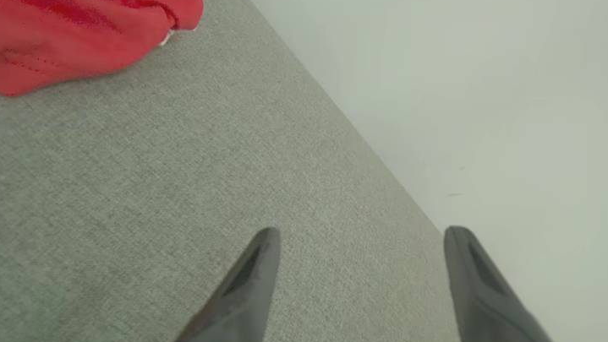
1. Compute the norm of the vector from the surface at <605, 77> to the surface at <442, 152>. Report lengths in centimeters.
22.8 cm
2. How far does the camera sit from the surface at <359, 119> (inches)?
23.8 in
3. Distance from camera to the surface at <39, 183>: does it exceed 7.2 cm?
Yes
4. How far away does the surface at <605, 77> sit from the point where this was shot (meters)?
0.500 m
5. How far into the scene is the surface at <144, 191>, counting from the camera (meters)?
0.194 m
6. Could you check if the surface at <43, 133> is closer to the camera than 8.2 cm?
No
